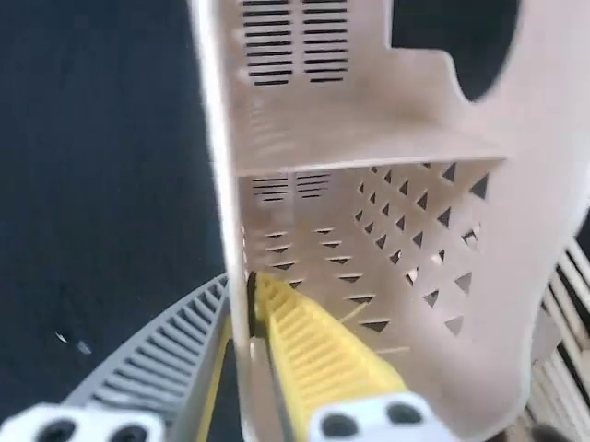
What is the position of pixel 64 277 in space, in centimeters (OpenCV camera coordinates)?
(-14.1, 4.0, 27.0)

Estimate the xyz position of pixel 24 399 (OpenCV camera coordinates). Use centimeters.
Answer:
(-17.2, 12.2, 27.7)

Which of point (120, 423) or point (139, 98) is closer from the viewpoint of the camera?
point (120, 423)

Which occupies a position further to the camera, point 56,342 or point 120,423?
point 56,342

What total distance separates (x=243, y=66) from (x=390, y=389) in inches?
7.73

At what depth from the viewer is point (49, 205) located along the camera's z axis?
27.0cm

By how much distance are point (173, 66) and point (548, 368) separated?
0.282 metres

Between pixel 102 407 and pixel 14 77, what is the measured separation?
0.268m

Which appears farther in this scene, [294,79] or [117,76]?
[117,76]

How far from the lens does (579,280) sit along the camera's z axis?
0.235 m

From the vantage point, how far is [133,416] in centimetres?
7.2

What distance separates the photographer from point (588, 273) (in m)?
0.234

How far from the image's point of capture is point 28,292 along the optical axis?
0.274 meters

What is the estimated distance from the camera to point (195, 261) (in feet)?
0.851

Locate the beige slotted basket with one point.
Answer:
[369,202]

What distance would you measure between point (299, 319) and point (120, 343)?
0.656 feet

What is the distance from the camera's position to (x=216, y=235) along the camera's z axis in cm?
25.7

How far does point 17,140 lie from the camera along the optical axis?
270 millimetres
